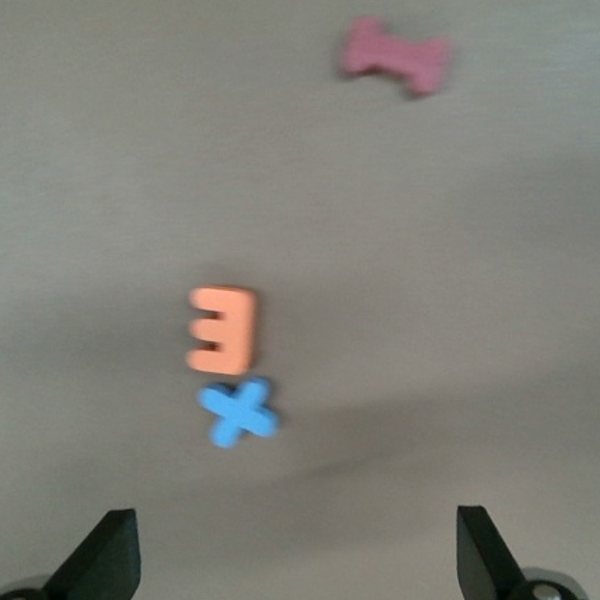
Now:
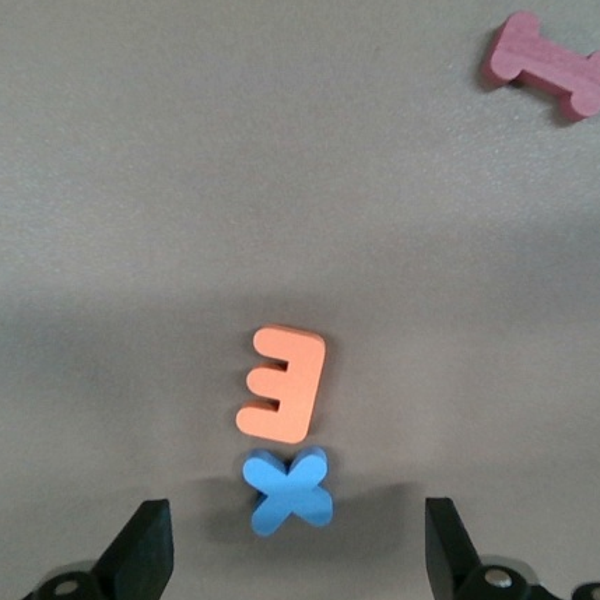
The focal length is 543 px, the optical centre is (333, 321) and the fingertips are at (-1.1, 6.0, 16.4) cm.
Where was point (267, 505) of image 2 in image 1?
[223, 424]
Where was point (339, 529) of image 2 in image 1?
[291, 441]
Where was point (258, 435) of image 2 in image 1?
[206, 371]
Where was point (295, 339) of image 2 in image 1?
[227, 294]
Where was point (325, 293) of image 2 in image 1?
[247, 256]
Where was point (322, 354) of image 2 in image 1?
[252, 305]
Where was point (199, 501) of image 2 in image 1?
[169, 425]
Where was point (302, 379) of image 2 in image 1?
[238, 325]
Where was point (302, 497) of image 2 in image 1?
[251, 416]
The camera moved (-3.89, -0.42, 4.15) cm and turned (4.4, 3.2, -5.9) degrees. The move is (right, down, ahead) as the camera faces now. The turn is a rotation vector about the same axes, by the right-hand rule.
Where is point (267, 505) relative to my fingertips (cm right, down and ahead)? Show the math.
Same point in image 1: (223, 424)
Lens distortion: small
With the camera's turn undone = (223, 424) rotated by (-4.4, -3.2, 5.9) degrees = (176, 456)
Disparity in x = 176 - 267 = -91 px
Pixels from centre = 176 - 333 = -157 px
Depth = (focal length * move right - pixels from centre * move ahead) / disparity = (543 * (-3.89) - (-157) * 4.15) / (-91) = (-2112.27 - (-651.55)) / (-91) = -1460.72 / (-91) = 16.1 cm
Right of the camera = (x - centre x) * depth / focal length = (267 - 333) * 16.1 / 543 = -2.0 cm
Down from the camera = (y - centre y) * depth / focal length = (505 - 321) * 16.1 / 543 = 5.5 cm
Offset = (right, down, depth) - fingertips = (-2.0, 5.5, 16.1) - (-1.1, 6.0, 16.4) = (-0.9, -0.5, -0.3) cm
Between the fingers? yes
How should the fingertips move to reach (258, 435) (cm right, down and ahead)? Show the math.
Same point in image 1: (206, 371)
Lens distortion: small
With the camera's turn undone = (206, 371) rotated by (-4.4, -3.2, 5.9) degrees = (165, 399)
Disparity in x = 165 - 258 = -93 px
Pixels from centre = 165 - 333 = -168 px
Depth = (focal length * move right - pixels from centre * move ahead) / disparity = (543 * (-3.89) - (-168) * 4.15) / (-93) = (-2112.27 - (-697.2)) / (-93) = -1415.07 / (-93) = 15.2 cm
Right of the camera = (x - centre x) * depth / focal length = (258 - 333) * 15.2 / 543 = -2.1 cm
Down from the camera = (y - centre y) * depth / focal length = (435 - 321) * 15.2 / 543 = 3.2 cm
Offset = (right, down, depth) - fingertips = (-2.1, 3.2, 15.2) - (-1.1, 6.0, 16.4) = (-1.0, -2.8, -1.2) cm
Between the fingers? no
